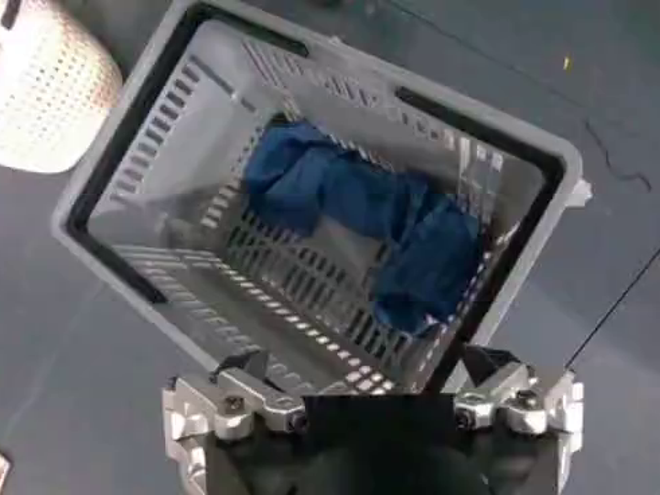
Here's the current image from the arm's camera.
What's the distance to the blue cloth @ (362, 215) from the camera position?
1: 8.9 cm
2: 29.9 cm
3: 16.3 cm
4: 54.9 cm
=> 4
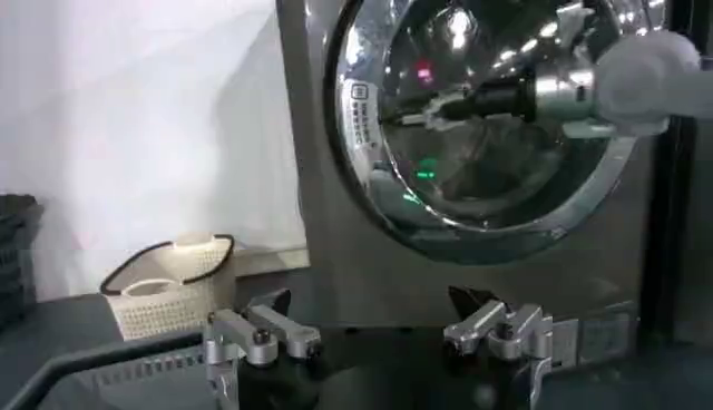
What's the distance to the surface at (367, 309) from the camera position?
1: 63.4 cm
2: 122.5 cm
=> 1
